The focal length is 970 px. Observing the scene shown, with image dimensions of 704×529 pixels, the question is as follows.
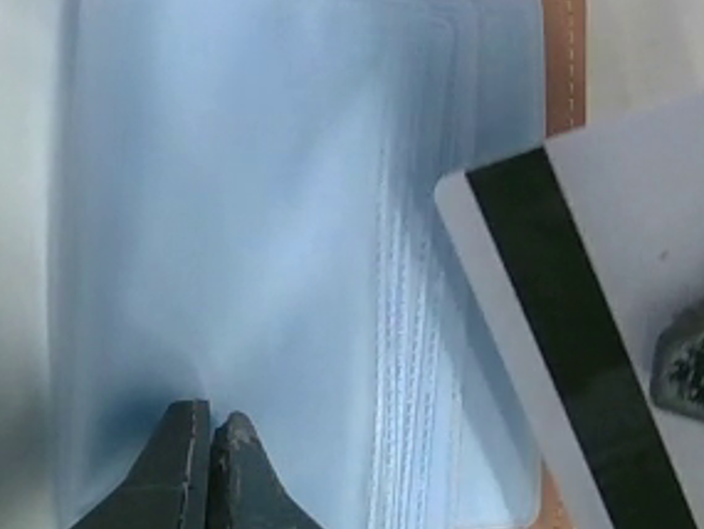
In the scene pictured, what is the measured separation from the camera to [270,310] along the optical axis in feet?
0.494

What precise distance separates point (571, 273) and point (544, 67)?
0.160 ft

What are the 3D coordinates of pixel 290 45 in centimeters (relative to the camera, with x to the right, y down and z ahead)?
(-1.0, -3.3, 14.8)

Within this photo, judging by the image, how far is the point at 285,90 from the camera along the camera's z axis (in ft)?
0.487

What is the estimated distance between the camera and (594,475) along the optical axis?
15.5 centimetres

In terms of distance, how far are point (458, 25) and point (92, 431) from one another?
8.8cm

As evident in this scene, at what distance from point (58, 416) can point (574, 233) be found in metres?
0.079

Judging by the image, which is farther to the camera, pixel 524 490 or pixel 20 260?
pixel 524 490

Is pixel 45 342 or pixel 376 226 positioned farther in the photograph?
pixel 376 226

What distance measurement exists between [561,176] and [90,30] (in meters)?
0.069

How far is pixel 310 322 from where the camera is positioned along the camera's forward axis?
6.06 inches

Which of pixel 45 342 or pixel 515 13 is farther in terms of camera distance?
pixel 515 13

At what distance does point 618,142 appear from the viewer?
0.136 metres

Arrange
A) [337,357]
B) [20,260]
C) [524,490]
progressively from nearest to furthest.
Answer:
[20,260] → [337,357] → [524,490]

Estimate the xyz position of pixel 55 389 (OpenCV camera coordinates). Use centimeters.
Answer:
(-4.4, 1.9, 13.9)

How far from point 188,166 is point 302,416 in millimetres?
44

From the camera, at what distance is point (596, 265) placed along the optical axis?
0.142 m

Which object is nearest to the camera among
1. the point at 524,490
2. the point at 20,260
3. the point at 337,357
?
the point at 20,260

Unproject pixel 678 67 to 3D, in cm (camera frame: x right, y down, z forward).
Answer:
(6.0, -3.7, 19.4)

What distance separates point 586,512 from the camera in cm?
15.8

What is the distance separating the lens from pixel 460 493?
17.3 centimetres

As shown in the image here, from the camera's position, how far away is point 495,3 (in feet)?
0.552
